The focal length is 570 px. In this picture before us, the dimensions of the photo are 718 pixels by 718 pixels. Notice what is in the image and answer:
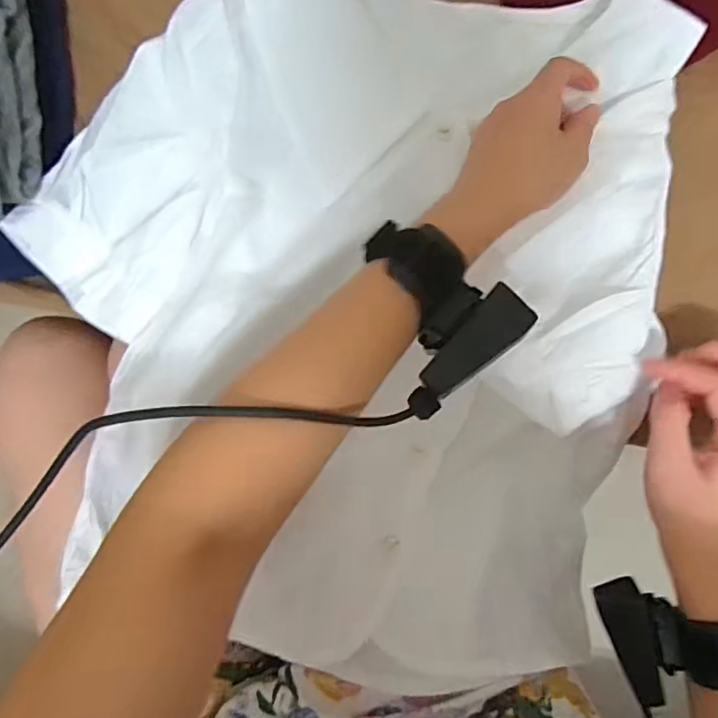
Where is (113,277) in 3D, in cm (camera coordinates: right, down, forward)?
(-16.8, -5.6, 39.5)

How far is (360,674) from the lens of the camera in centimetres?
35.6

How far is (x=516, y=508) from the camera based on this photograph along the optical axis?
0.41 meters

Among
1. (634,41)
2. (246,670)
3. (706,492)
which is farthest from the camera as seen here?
(246,670)

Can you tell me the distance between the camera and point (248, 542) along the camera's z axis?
26.6cm

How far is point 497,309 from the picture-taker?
1.015 ft

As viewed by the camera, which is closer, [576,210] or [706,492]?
[706,492]

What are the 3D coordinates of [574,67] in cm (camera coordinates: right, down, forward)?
(13.5, -18.3, 35.2)

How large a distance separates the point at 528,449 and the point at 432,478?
78 millimetres

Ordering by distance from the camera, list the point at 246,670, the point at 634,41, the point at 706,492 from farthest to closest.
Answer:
the point at 246,670
the point at 634,41
the point at 706,492

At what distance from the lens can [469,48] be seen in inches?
14.86

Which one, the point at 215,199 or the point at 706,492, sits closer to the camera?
the point at 706,492

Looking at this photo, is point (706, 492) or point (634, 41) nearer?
point (706, 492)

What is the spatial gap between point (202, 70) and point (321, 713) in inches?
16.78

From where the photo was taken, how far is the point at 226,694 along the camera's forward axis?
398mm

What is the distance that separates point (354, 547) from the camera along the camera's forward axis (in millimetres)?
371

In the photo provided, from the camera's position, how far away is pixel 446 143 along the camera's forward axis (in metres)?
0.38

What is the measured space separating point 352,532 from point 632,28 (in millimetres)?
370

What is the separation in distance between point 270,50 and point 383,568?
35.2 centimetres

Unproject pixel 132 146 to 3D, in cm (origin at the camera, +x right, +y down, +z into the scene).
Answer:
(-15.6, -14.8, 39.7)

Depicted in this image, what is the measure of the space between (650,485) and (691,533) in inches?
1.25

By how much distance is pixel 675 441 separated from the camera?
0.33 m

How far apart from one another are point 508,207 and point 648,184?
0.12 meters
